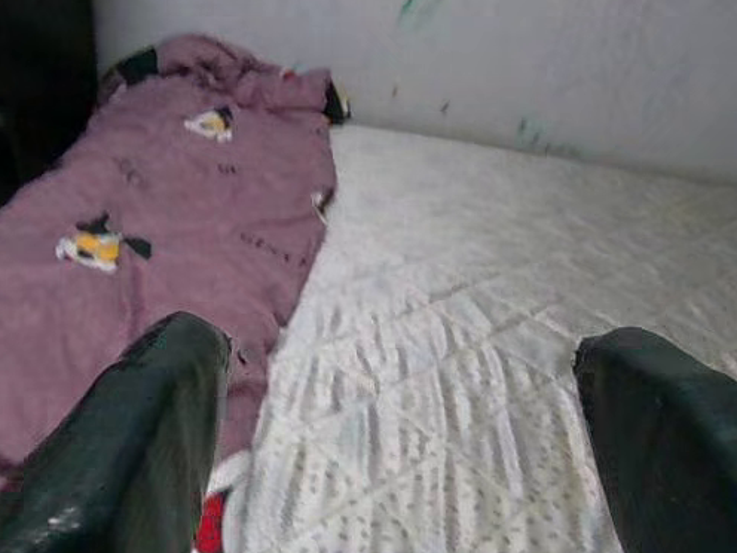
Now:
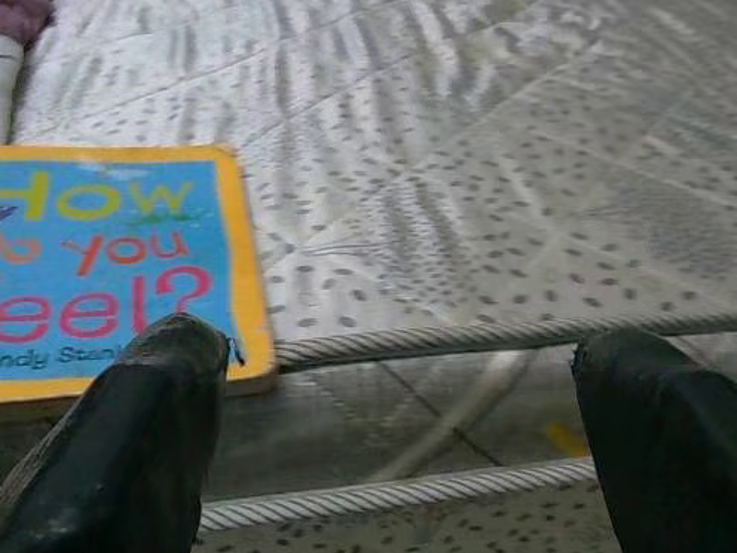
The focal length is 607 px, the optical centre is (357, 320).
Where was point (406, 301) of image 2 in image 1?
out of view
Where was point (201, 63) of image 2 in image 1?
[383, 465]
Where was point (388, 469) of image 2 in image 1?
out of view
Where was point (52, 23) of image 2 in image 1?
[267, 391]
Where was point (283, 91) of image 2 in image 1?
[450, 524]
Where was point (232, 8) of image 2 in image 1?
[406, 382]
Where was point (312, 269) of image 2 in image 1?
out of view
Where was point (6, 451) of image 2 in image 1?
out of view
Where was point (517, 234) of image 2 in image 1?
out of view
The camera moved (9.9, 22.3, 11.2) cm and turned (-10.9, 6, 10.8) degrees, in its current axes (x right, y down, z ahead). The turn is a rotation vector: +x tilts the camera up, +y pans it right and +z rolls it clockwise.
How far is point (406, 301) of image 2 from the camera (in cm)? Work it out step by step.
In image 1: out of view, so can't triangulate
Depth ~ 28.2 cm
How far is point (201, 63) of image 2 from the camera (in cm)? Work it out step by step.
In image 1: (383, 465)
Lens distortion: small
Corrected for the turn = (383, 465) rotated by (10.9, -6, -10.8) degrees = (335, 346)
Shift in y = 346 - 63 = 283 px
Pixels from centre = 346 - 320 = 26 px
Depth = (focal length * move down - pixels from centre * move ahead) / shift = (607 * 22.3 - 26 * 11.2) / 283 = (13536.1 - 291.2) / 283 = 13244.9 / 283 = 46.8 cm
